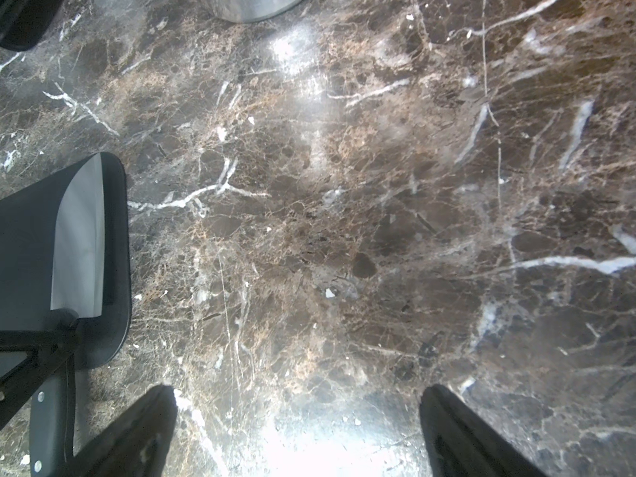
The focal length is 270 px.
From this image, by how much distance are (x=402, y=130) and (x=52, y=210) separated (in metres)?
0.330

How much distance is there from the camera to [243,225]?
220 millimetres

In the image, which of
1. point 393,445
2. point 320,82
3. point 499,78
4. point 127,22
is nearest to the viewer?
point 393,445

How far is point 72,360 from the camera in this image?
0.212m

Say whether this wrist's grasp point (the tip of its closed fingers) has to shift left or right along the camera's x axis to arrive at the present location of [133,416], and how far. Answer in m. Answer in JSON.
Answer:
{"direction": "left", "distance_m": 0.045}

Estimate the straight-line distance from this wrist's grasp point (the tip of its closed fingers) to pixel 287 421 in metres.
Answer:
0.113

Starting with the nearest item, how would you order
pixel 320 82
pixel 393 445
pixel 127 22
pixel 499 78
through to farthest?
pixel 393 445, pixel 499 78, pixel 320 82, pixel 127 22

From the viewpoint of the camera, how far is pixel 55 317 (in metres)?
0.220

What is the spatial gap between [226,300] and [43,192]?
0.757 ft

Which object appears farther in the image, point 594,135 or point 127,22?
point 127,22

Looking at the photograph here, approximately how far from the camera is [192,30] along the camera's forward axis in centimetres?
27.6

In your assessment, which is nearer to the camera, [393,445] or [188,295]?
[393,445]

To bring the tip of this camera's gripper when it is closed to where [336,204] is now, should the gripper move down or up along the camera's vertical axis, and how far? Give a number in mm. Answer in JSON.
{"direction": "up", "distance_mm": 76}

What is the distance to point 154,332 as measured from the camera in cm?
21.7

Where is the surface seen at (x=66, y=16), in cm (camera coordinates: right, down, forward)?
(-34.0, -28.0, 33.4)

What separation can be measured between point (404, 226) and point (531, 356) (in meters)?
0.098

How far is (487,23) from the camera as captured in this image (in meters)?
0.206

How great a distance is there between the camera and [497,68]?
198 mm

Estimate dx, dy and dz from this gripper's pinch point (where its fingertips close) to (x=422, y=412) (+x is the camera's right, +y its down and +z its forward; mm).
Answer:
(45, 6, 5)

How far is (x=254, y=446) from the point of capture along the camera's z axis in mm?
186

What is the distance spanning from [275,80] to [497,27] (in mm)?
169

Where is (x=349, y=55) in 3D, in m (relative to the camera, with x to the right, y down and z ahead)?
(0.025, -0.141, 0.228)

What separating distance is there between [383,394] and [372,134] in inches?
6.71

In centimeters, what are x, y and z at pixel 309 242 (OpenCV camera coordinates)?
(-0.8, 0.3, 20.3)

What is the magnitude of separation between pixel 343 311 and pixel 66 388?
0.238 m

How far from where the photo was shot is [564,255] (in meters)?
0.170

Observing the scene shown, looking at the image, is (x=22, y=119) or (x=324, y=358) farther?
(x=22, y=119)
